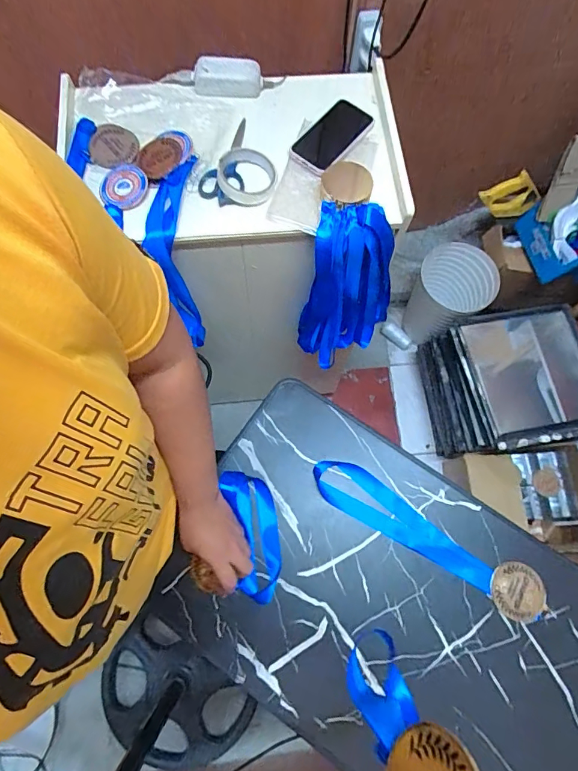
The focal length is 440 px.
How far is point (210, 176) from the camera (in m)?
0.66
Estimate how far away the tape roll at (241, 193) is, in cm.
65.2
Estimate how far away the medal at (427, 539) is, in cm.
63.4
